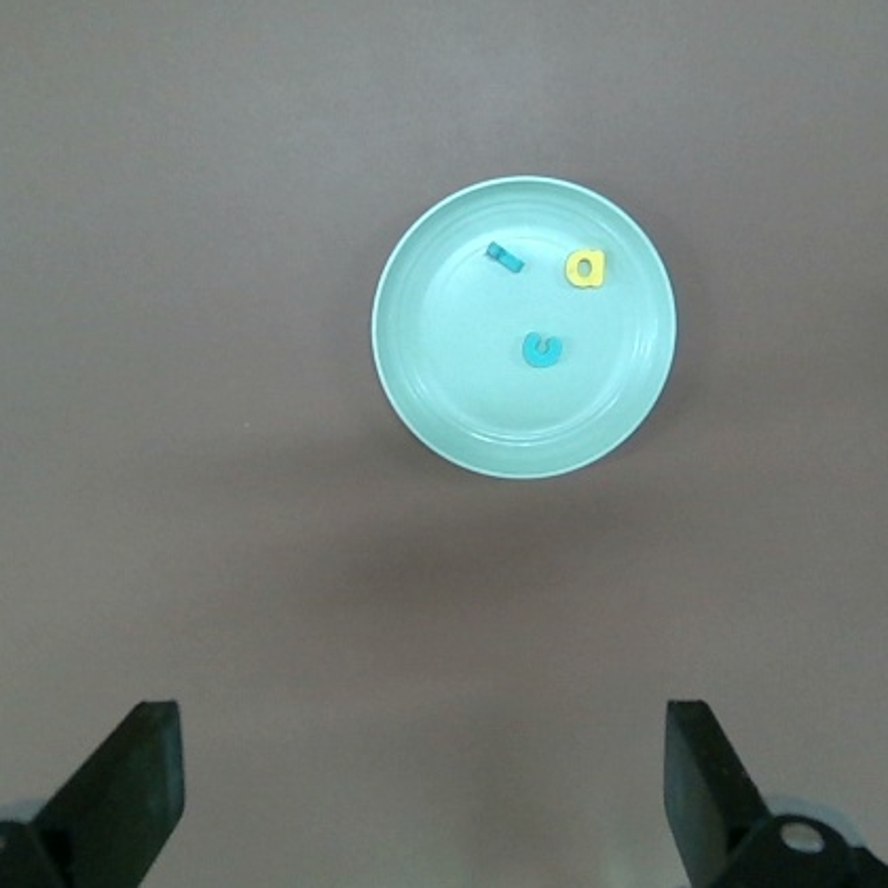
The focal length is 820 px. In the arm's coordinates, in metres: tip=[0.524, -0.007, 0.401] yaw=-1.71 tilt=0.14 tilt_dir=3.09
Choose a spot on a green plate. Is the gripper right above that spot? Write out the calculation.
Green plate: pixel (430, 368)
Spot straight below the gripper: (455, 364)
Error right in the picture ≈ -0.017 m
Error up in the picture ≈ -0.002 m
Picture right, in the arm's axes = (cos(yaw), sin(yaw)) = (cos(-1.71), sin(-1.71)) = (-0.139, -0.990)
Picture up, in the arm's axes = (-sin(yaw), cos(yaw)) = (0.990, -0.139)
Move = error right · picture right + error up · picture up = -0.017 · (-0.139, -0.990) + (-0.002) · (0.990, -0.139) = (0.000, 0.017) m
Target = tip + move = (0.524, -0.007) + (0.000, 0.017) = (0.524, 0.010) m
Distance to move = √(0.000² + 0.017²) = 0.017 m
Lined up (within 0.02 m)? 0.017 < 0.02, so yes
